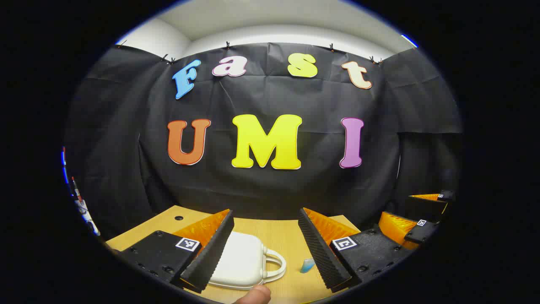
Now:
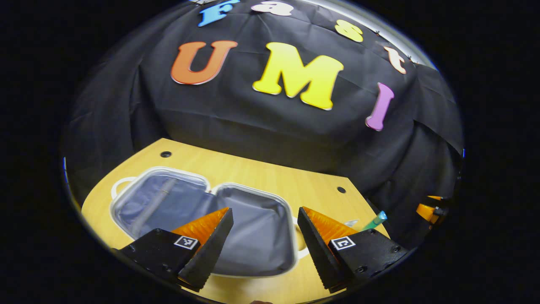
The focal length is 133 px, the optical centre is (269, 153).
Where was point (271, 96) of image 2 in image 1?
[247, 169]
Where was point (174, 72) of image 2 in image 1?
[170, 153]
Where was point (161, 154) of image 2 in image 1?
[175, 218]
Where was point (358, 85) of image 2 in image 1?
[322, 132]
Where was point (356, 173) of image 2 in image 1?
[349, 209]
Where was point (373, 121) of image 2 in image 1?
[348, 160]
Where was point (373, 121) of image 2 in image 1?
[347, 161]
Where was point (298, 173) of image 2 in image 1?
[288, 224]
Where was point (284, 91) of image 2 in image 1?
[256, 163]
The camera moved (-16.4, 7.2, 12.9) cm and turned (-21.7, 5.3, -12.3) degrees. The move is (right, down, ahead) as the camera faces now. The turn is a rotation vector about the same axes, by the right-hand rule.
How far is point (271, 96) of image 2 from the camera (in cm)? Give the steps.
Match in image 1: (247, 169)
Lens distortion: too large to triangulate
Estimated depth ≈ 48.6 cm
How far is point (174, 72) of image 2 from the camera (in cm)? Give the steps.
Match in image 1: (170, 153)
Lens distortion: too large to triangulate
Estimated depth ≈ 38.3 cm
